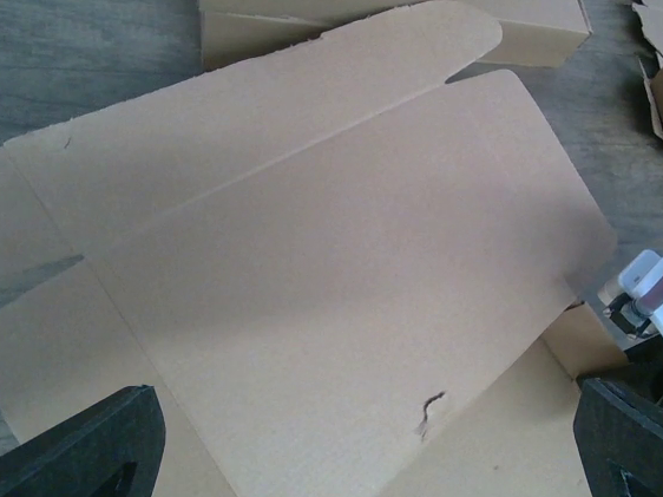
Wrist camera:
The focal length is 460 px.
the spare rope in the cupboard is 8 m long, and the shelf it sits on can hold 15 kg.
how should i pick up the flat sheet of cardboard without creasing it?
grip it gently by an edge and keep it away from bending along the fold lines.
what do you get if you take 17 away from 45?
45 minus 17 is 28.
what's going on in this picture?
an opened-out piece of brown cardboard lies on a grey wood-look surface, with dark gripper fingers at the bottom corners and more cardboard around it.
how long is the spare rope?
the spare rope is 8 m long.
Teleop check — nudging the hand 3 inches forward, would it still be short of the spot at pixel 340,262?
Yes
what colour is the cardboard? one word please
brown
